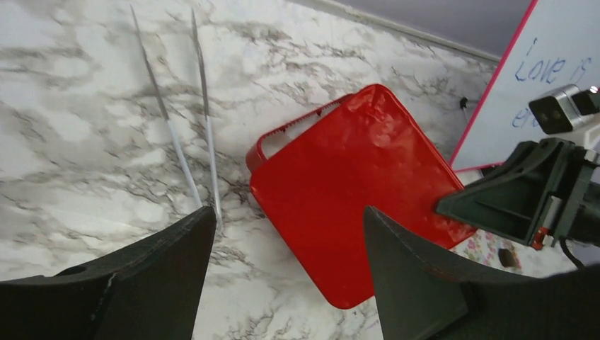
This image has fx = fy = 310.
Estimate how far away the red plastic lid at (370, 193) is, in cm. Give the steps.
Physical size ≈ 17.7 cm
Opposite edges: (292, 250), (434, 148)
Apparent size = √((434 − 292)² + (250 − 148)²) = 175 px
Depth = focal length × physical size / apparent size = 310 × 17.7 / 175 = 31.4 cm
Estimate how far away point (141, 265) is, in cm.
8.1
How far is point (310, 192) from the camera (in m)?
0.318
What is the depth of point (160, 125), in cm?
37.6
